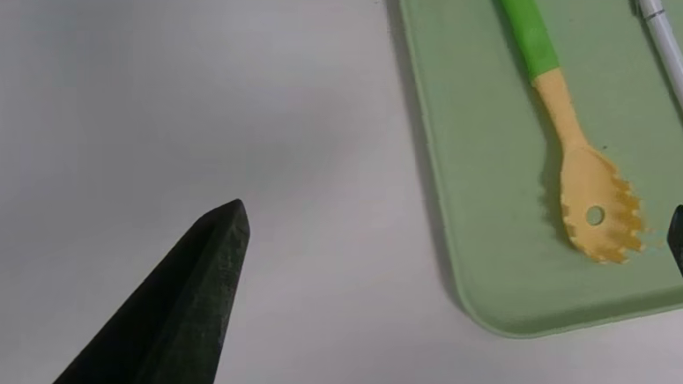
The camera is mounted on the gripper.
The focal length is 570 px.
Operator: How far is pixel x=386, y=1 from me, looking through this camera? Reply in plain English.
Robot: About 29.1cm.
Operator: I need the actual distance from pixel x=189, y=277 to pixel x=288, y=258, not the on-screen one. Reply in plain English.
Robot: That's roughly 20.4cm.
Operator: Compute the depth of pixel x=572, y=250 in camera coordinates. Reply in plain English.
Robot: About 27.8cm from the camera.
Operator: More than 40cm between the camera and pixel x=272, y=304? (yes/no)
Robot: no
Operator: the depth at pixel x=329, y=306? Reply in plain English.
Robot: Maybe 29.8cm.
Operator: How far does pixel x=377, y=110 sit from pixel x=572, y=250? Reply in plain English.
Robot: I'd say 12.3cm.
